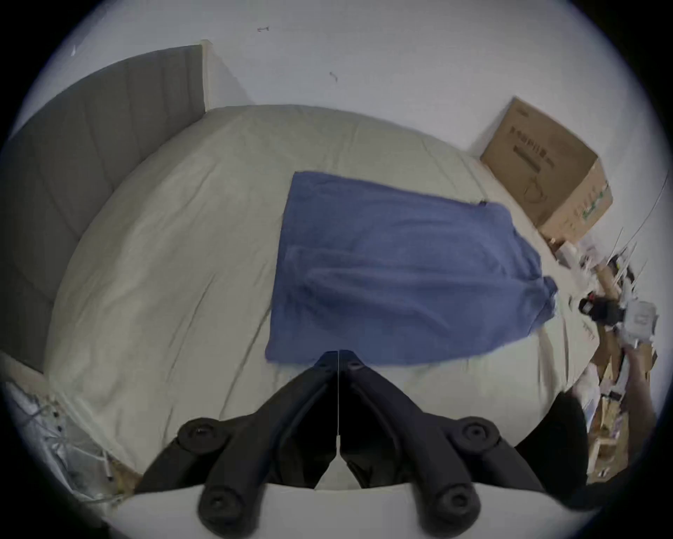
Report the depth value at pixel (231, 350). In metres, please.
Depth: 0.182 m.
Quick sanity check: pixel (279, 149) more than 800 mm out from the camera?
No.
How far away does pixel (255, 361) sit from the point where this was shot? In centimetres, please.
I'd estimate 18.2 cm.
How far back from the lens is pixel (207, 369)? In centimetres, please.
Roughly 16.5 cm from the viewpoint.
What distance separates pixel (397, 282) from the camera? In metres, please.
Around 0.263 m.
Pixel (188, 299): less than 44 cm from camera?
Yes.
